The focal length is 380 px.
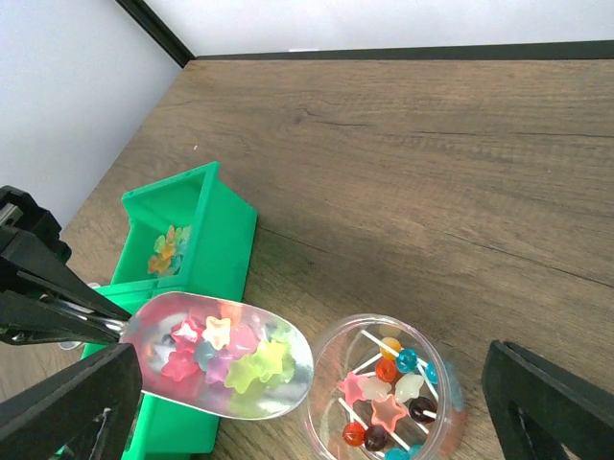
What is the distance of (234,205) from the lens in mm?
361

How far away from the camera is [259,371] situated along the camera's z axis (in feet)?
0.621

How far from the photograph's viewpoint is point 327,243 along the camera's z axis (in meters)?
0.332

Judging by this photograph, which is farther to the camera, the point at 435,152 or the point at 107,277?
the point at 107,277

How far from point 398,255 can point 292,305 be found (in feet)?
0.327

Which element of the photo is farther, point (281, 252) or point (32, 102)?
point (32, 102)

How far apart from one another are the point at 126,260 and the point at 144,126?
34.7 cm

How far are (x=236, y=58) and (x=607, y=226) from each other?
22.14 inches

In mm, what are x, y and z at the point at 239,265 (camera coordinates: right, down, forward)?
(-62, 34, 356)

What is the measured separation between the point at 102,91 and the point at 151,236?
39.9 centimetres

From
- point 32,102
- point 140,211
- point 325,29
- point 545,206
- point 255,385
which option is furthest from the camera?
point 32,102

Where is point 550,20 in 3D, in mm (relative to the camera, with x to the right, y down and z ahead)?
(202, -172, 305)

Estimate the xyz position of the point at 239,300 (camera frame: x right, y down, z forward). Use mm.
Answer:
(-61, 65, 347)

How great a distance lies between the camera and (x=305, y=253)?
0.340 meters

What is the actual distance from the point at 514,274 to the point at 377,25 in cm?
31.5

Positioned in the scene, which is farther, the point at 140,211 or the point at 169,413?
the point at 140,211

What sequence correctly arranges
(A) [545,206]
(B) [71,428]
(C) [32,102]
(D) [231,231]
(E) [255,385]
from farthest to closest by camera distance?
(C) [32,102], (D) [231,231], (A) [545,206], (E) [255,385], (B) [71,428]

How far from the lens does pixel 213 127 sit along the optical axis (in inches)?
21.13

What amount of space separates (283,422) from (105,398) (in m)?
0.227

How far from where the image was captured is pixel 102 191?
0.638 metres

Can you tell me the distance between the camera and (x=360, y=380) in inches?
9.83

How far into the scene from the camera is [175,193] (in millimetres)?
380

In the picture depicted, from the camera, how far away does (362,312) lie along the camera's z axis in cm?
28.4
